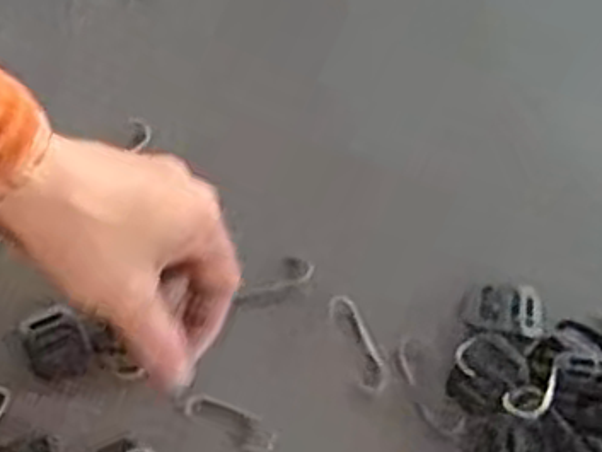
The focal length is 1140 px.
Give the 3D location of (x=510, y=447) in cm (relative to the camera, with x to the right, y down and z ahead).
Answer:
(8.5, 9.1, 49.2)

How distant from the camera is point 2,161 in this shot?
0.36 meters

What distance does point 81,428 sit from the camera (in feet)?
1.55

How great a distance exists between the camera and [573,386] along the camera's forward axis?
50.6 centimetres

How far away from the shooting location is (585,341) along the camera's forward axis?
1.698 feet

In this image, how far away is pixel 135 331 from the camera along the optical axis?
42.1cm

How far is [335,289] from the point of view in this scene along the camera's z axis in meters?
0.52

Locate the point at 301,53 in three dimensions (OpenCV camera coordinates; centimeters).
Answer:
(0.0, -9.9, 65.9)

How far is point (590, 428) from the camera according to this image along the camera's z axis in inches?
19.53

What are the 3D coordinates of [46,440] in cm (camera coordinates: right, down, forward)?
(-10.6, 8.9, 47.0)

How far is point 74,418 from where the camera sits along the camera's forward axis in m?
0.47

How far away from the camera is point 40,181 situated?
37.6 centimetres
